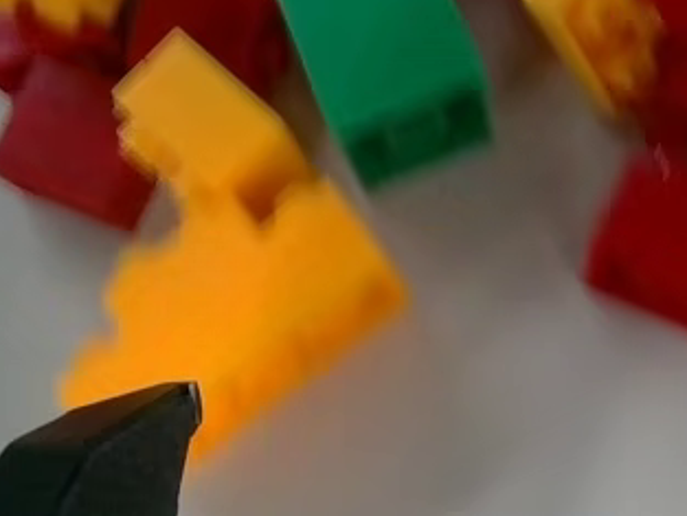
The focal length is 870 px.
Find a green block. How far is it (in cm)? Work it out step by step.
Location: (385, 45)
Edge pixels: (310, 79), (461, 18)
Apparent size = sqrt((461 - 310)**2 + (79 - 18)**2) = 163 px
True size ~ 2.8 cm
Depth = focal length * true size / apparent size = 870 * 2.8 / 163 = 14.9 cm
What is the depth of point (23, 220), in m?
0.181
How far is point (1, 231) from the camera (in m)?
0.182
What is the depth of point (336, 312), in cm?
14.8
